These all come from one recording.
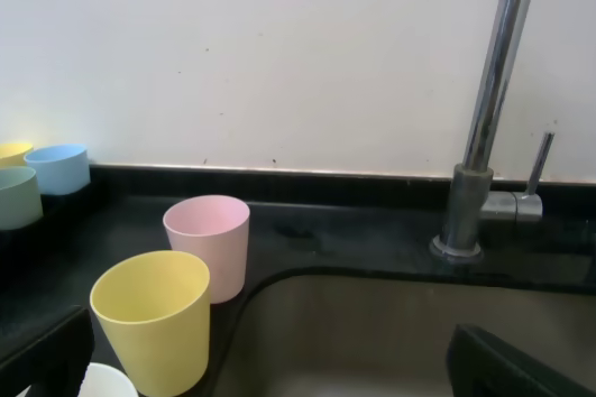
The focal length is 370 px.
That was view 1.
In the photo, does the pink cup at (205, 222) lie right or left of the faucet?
Left
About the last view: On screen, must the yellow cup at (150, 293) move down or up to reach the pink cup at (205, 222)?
Up
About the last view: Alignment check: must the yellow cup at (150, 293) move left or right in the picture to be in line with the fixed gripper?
Right
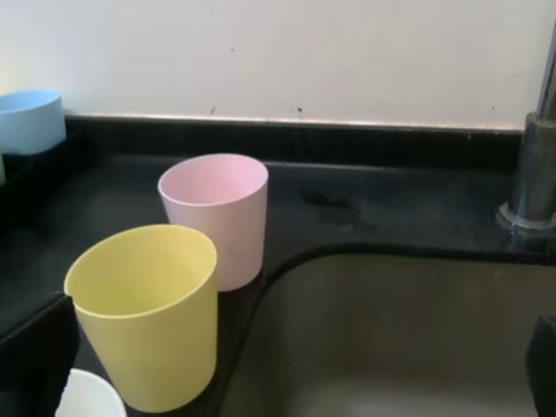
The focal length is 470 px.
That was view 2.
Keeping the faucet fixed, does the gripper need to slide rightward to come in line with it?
Yes
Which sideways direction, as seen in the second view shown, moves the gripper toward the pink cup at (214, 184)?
Left
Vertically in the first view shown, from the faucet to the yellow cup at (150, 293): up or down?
Down
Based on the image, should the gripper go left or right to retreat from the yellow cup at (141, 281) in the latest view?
Right
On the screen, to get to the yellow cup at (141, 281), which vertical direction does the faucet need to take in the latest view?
Down
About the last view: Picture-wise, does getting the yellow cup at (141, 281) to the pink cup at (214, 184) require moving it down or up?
Up
